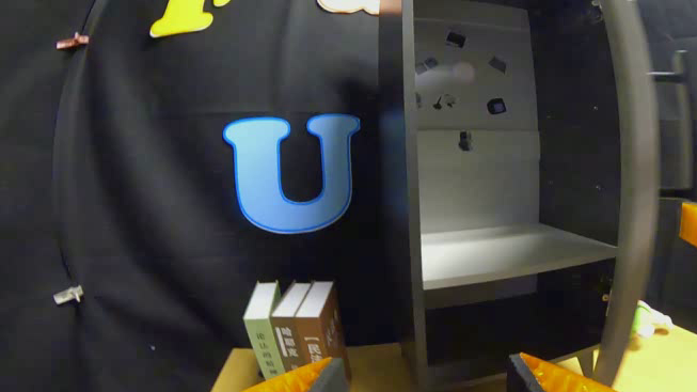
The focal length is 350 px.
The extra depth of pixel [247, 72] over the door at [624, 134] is 42.2 cm.
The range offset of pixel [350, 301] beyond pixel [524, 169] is 18.0 cm.
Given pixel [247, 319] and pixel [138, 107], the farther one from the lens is pixel [138, 107].
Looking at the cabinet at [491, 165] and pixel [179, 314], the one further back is pixel [179, 314].
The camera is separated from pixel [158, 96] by 78.9 cm.
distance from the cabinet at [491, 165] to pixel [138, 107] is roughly 93.0 cm
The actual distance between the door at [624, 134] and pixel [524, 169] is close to 31.4 cm.
